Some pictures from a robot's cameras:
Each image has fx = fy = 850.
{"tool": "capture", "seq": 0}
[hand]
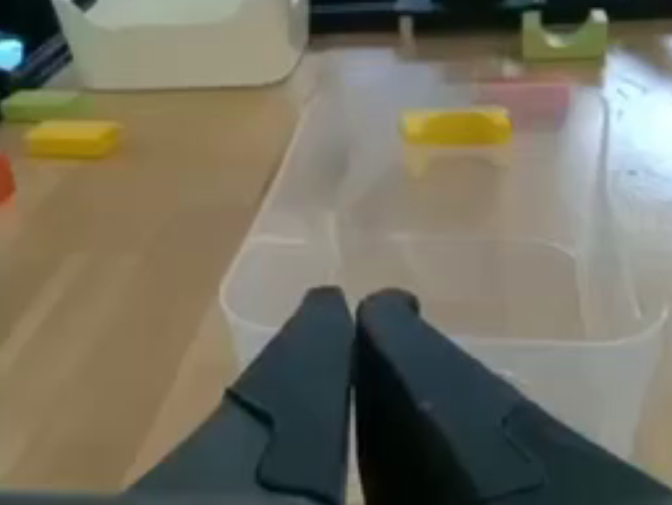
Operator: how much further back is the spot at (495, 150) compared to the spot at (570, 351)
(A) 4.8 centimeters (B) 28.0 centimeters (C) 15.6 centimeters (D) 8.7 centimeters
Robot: B
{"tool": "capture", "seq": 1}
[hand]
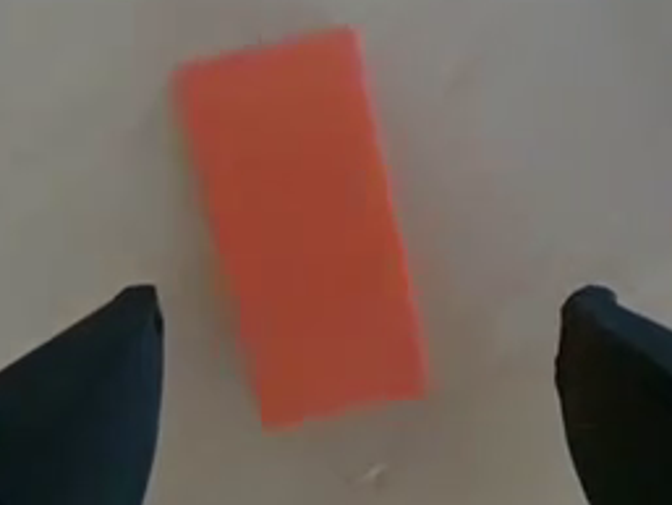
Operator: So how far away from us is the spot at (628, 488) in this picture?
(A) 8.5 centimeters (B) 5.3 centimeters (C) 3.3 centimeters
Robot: A
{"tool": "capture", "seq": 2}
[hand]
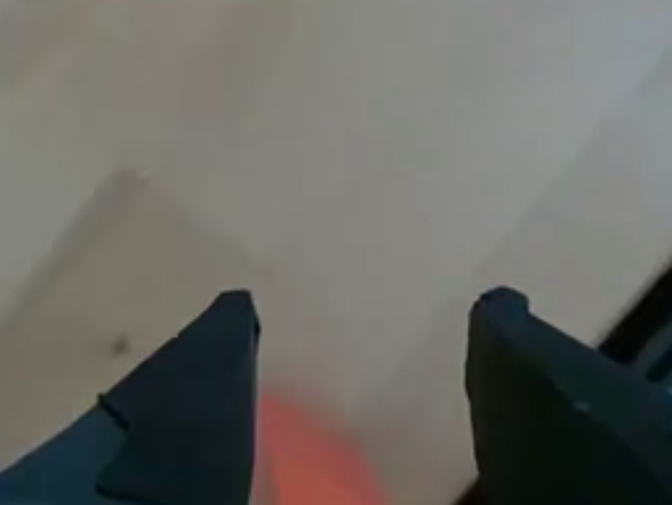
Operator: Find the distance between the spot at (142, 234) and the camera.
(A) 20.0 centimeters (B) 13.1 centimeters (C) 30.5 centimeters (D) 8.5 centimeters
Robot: A
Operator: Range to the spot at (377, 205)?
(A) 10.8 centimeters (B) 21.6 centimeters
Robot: B
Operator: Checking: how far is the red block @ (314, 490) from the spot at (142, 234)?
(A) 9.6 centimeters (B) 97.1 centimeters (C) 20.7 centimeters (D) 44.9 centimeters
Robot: A
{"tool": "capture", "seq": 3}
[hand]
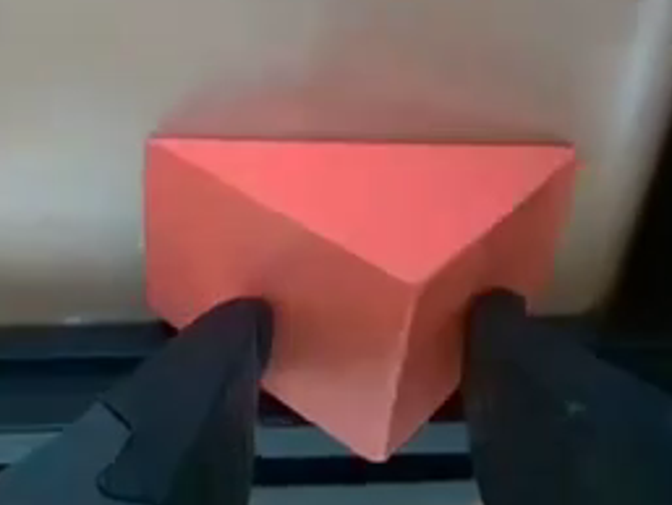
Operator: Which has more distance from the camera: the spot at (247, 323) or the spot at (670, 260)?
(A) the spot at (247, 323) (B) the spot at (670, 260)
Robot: B
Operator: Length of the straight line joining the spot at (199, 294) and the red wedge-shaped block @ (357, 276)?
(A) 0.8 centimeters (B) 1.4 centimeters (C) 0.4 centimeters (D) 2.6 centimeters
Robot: D
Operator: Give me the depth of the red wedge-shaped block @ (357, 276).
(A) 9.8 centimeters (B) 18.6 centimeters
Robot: A
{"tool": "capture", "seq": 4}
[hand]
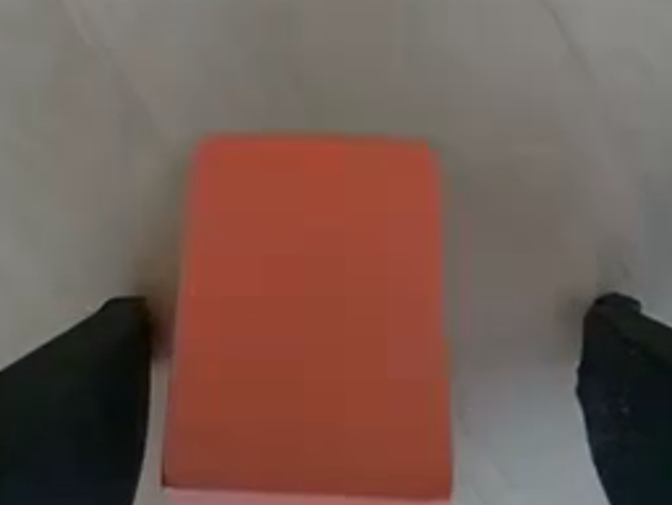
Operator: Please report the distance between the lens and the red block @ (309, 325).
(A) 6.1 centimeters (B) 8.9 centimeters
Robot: B
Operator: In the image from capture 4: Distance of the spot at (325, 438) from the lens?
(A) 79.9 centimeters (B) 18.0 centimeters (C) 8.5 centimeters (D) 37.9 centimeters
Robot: C
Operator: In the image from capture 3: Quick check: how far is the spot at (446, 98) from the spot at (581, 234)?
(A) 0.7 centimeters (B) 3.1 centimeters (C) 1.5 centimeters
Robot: B
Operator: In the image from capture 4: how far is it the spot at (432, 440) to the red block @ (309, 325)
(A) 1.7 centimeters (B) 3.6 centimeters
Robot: A
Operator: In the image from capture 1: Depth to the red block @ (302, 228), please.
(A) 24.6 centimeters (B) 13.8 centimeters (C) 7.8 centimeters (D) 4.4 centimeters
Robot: B
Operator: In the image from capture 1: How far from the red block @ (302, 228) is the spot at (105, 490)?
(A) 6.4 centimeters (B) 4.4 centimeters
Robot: A
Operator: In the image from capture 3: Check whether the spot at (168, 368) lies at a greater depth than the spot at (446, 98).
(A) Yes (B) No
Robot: B
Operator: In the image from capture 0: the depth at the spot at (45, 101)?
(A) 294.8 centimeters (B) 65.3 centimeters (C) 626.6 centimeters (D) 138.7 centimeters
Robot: B
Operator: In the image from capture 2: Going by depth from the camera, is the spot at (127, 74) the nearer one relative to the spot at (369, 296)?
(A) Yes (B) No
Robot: A
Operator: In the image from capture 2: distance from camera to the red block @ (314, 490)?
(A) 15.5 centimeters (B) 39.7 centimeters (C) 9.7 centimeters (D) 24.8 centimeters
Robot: D
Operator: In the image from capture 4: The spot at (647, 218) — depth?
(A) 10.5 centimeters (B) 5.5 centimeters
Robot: A
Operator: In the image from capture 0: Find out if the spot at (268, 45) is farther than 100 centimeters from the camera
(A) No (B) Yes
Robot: A
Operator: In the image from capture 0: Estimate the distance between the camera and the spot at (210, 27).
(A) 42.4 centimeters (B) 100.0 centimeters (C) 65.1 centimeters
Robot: C
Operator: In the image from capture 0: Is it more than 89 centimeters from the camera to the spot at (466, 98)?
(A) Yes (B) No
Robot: B
